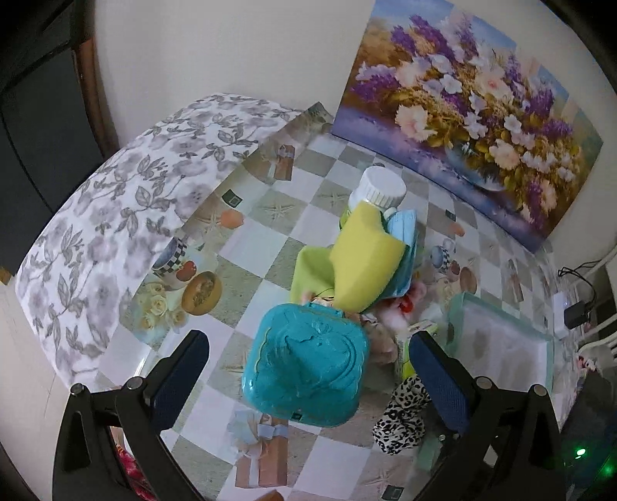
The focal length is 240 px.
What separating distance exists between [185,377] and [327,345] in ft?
0.317

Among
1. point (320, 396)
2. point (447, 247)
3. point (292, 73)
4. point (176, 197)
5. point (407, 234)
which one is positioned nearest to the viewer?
point (320, 396)

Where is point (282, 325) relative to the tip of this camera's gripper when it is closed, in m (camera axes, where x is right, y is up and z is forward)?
(-0.017, -0.006, 0.027)

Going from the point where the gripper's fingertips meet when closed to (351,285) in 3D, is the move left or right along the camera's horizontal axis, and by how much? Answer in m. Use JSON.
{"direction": "right", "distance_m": 0.034}

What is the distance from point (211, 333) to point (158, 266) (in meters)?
0.099

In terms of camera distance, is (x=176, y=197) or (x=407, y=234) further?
(x=176, y=197)

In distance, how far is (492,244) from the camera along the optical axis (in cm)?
36.5

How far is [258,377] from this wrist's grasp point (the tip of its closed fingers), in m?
0.050

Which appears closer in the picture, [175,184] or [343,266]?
[343,266]

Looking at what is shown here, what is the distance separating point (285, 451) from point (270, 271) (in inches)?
7.80

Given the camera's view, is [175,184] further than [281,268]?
Yes

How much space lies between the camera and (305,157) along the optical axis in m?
0.385

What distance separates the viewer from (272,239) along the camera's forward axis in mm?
291

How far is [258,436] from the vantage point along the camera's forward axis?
18.1cm

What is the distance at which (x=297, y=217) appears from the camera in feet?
1.037

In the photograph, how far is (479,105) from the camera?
0.909ft

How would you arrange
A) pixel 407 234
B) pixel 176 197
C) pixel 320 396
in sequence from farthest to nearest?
pixel 176 197, pixel 407 234, pixel 320 396

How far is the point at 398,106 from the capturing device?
1.157ft

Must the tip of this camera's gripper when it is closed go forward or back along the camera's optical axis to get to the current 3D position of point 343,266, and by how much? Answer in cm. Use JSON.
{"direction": "forward", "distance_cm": 7.9}

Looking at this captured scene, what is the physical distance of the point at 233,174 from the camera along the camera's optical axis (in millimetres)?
305

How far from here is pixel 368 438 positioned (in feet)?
0.632

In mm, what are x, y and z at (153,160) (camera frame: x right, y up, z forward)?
(-284, 194, 338)

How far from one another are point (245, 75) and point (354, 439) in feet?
2.524

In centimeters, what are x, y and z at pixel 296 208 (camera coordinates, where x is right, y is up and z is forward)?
(-1.5, 7.8, 32.3)

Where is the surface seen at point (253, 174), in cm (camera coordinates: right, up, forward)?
(-8.0, 13.4, 32.9)

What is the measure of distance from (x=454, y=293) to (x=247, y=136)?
451mm

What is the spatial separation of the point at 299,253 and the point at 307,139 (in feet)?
0.872
